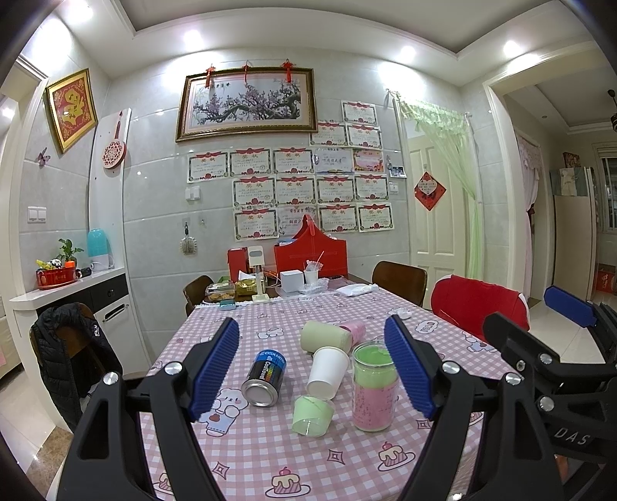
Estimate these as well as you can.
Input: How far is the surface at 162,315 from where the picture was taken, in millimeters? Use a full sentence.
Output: The z-distance from the camera to the surface at 162,315 is 1380 millimeters.
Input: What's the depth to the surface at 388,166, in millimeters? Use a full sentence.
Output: In this image, the depth of the surface at 388,166 is roughly 1603 millimeters.
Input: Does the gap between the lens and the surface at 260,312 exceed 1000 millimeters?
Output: No.
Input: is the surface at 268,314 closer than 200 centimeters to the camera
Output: Yes.
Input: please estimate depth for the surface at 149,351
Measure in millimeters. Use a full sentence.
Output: The surface at 149,351 sits 1374 millimeters from the camera.
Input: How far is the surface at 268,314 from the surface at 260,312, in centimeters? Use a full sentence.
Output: The 3D distance between the surface at 268,314 and the surface at 260,312 comes to 4 centimeters.
